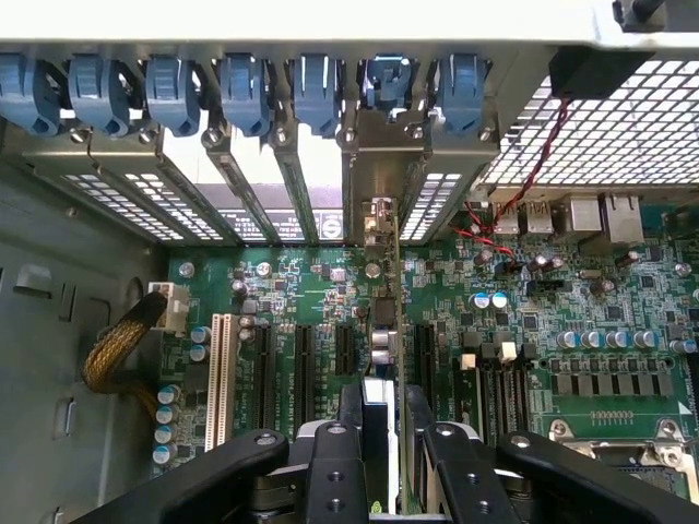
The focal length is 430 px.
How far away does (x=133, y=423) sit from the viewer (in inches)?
8.08

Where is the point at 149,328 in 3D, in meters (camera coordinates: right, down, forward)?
(-0.078, 0.024, 0.167)

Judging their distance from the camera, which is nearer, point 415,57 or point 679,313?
point 415,57

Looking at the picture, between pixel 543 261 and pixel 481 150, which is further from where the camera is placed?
pixel 543 261

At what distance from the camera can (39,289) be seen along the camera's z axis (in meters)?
0.147

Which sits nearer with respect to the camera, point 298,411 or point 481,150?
point 481,150

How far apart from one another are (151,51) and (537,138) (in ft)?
0.428

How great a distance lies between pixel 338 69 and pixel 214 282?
0.480 ft

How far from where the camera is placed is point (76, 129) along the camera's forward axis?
0.127 meters

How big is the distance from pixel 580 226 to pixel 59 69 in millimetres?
218

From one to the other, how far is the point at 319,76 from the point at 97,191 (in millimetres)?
95

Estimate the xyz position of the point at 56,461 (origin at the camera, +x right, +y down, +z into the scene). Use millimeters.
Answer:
(-106, 71, 154)

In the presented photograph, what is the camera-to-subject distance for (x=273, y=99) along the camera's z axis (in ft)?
0.413

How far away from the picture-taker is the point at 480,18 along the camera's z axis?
0.089 m

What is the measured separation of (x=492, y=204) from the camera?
0.715 feet

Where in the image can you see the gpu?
(384,328)

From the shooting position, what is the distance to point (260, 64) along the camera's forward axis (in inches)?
4.54

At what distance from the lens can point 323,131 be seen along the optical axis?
0.416 feet
